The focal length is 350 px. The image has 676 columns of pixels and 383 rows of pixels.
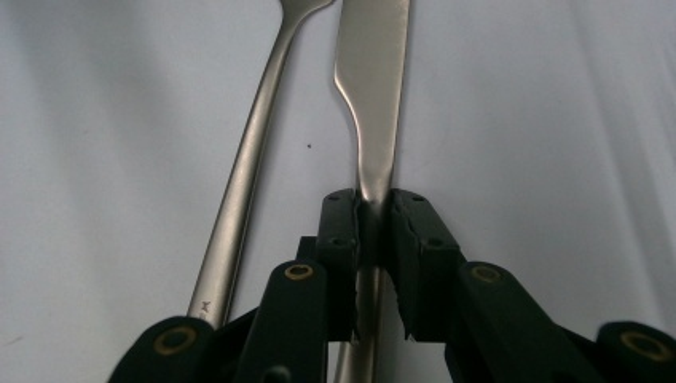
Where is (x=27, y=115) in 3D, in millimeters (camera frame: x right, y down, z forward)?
(-102, -25, 113)

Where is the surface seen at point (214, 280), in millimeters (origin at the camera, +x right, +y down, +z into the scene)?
(-39, 28, 111)

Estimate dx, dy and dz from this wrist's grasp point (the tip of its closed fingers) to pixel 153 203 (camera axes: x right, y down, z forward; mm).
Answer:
(-69, -3, 0)

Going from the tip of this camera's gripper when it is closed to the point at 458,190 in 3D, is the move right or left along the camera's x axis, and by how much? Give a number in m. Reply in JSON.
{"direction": "right", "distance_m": 0.029}

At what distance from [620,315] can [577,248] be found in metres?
0.03

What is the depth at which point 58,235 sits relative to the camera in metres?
0.11

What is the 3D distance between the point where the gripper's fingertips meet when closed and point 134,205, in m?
0.07

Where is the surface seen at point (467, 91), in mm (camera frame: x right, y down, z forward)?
(41, -31, 108)

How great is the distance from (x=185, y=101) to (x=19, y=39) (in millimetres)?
58

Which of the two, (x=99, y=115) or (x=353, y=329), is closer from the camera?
(x=353, y=329)

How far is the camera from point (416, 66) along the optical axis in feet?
0.35

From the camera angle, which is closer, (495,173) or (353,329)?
(353,329)

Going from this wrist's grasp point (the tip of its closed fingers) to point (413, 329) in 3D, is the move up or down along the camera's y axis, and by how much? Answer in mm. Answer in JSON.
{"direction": "down", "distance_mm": 22}

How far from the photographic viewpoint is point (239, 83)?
0.363 ft

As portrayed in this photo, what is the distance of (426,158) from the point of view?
4.31 inches

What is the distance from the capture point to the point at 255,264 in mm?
112

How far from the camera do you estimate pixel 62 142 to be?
113 mm

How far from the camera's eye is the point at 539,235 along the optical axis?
109 mm

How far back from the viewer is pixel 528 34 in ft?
0.35

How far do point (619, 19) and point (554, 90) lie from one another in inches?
1.13

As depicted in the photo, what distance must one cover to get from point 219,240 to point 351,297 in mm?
57

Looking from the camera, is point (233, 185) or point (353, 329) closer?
point (353, 329)

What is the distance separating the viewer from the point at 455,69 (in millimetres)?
108

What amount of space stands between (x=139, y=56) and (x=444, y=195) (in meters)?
0.11

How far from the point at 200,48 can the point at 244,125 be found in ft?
0.09
